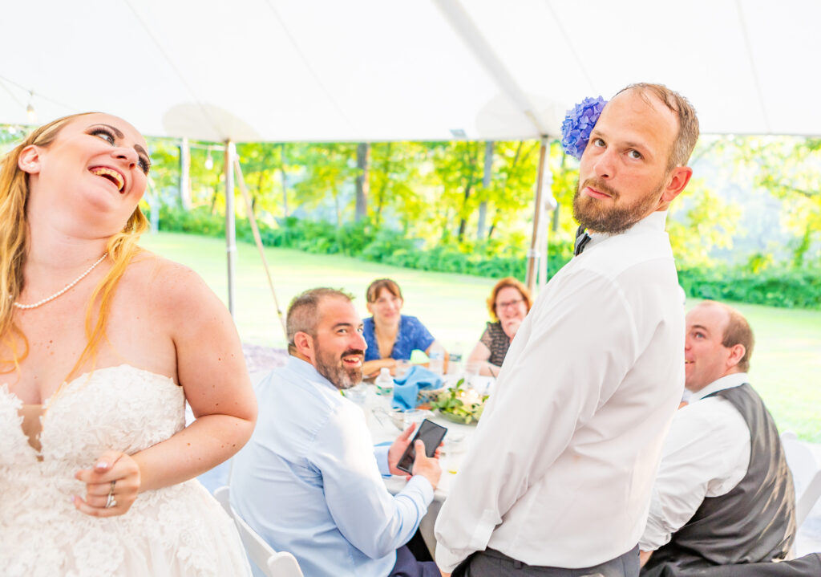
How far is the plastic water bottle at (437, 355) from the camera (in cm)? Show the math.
Endpoints: (436, 340), (434, 373)
Physical size ~ 19.5 cm
Size in the image = sqrt((436 - 434)**2 + (373 - 340)**2) = 33 px
Focal length ~ 610 px
Distance = focal length * physical size / size in the image = 610 * 19.5 / 33 = 360.5 cm
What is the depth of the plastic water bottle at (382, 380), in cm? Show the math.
Endpoints: (384, 367), (384, 396)
Physical size ~ 15.3 cm
Size in the image = 396 - 367 = 29 px
Distance = focal length * physical size / size in the image = 610 * 15.3 / 29 = 321.8 cm
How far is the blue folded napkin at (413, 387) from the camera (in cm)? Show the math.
Endpoints: (393, 407), (435, 373)
Physical size ~ 26.4 cm
Size in the image = sqrt((435 - 393)**2 + (407 - 373)**2) = 54 px
Distance = focal length * physical size / size in the image = 610 * 26.4 / 54 = 298.2 cm
